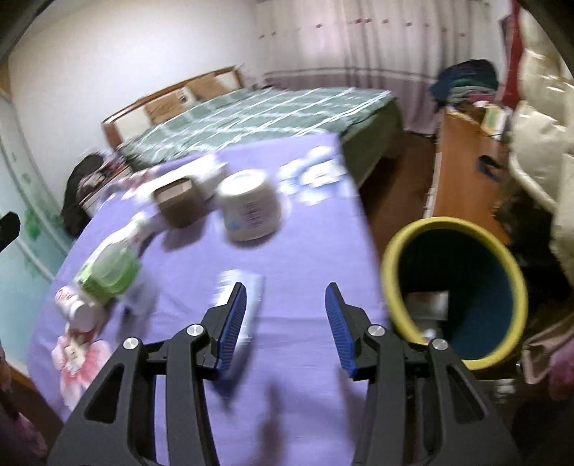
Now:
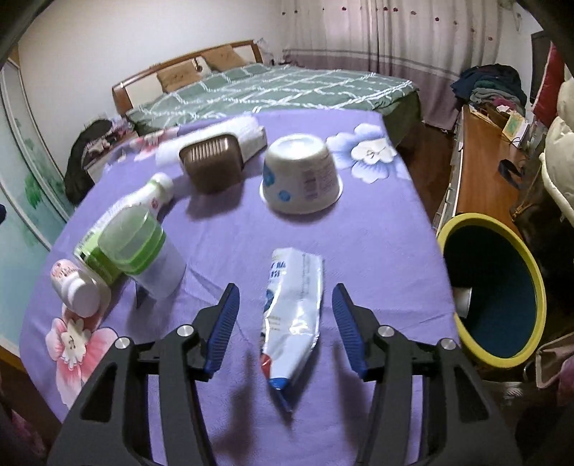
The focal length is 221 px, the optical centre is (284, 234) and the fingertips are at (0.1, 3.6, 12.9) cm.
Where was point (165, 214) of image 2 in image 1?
[146, 246]
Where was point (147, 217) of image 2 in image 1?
[124, 252]
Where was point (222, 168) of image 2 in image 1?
[186, 206]
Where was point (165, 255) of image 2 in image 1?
[144, 280]
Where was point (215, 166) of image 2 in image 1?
[179, 205]
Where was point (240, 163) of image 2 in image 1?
[201, 200]
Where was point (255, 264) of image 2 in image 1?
[211, 283]
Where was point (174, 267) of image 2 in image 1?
[151, 289]
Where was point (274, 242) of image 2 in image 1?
[226, 265]
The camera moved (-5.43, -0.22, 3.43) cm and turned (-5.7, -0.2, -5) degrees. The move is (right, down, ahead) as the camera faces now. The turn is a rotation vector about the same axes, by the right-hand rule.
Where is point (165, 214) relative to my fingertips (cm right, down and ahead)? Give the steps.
Match in image 1: (146, 246)
Lens distortion: too large to triangulate
Estimated depth ≈ 24.7 cm
Right of the camera ≈ -14.9 cm
Down from the camera ≈ -2.5 cm
Offset = (right, down, depth) − fingertips = (-14.9, -2.5, 24.7) − (0.1, 3.6, 12.9) = (-15.0, -6.1, 11.8) cm
If I closed now, would that point be between the fingertips? no
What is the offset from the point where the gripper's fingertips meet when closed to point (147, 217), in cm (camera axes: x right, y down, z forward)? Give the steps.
Match in image 1: (124, 252)
Lens distortion: too large to triangulate
Estimated depth ≈ 14.0 cm
Right of the camera ≈ -10.1 cm
Down from the camera ≈ -1.3 cm
Offset = (right, down, depth) − fingertips = (-10.1, -1.3, 14.0) − (0.1, 3.6, 12.9) = (-10.2, -4.9, 1.1) cm
If I closed now, would that point be between the fingertips? no
